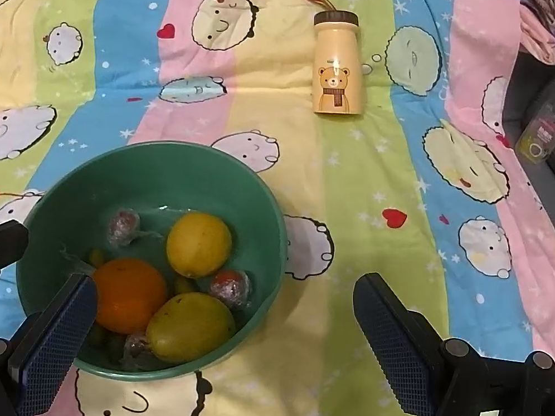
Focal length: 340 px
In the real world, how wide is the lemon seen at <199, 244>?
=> approximately 5.3 cm
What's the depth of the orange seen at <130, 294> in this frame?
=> approximately 23.1 cm
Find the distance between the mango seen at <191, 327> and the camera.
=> approximately 21.5 cm
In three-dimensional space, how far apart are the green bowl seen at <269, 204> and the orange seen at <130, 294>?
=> approximately 12.2 cm
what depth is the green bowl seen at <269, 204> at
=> approximately 25.2 cm
